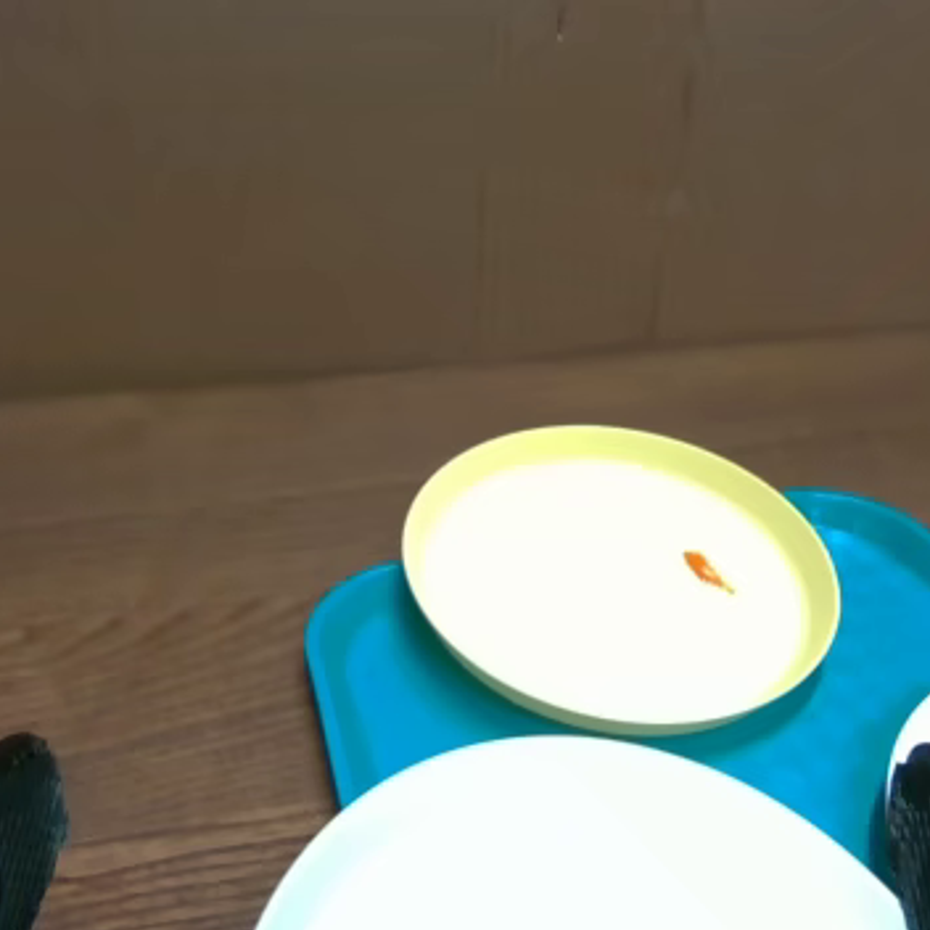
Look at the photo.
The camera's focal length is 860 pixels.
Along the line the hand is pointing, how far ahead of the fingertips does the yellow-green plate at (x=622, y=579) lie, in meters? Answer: 0.256 m.
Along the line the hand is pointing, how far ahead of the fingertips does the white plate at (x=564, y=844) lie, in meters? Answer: 0.114 m.
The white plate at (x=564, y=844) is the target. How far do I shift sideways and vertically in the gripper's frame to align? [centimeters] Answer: To line the gripper up with the white plate at (x=564, y=844) in its own frame, it should move 2.7 cm to the right and 14.2 cm down.
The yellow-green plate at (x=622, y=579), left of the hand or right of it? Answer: Should be right.
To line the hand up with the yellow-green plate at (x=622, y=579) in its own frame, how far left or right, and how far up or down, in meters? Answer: The gripper should go 0.066 m to the right and 0.139 m down.
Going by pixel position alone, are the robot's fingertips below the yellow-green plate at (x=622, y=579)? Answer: Yes.
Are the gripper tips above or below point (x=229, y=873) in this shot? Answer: The gripper tips appear above point (x=229, y=873) in the shot.
